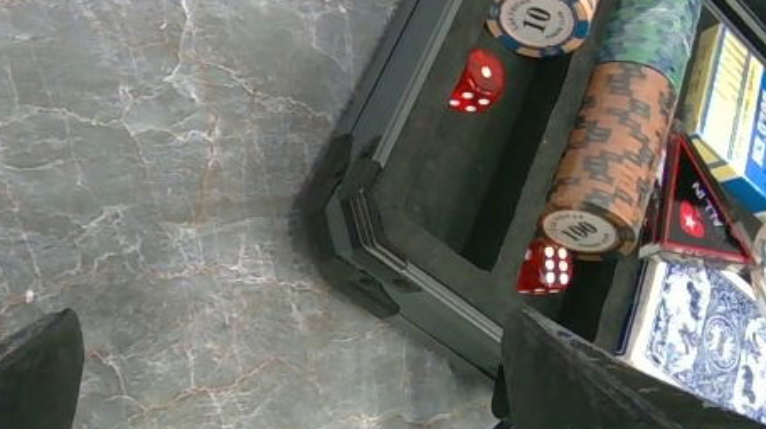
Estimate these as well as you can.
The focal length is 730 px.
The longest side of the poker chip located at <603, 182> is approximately 78mm.
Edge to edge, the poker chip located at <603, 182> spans 34mm.
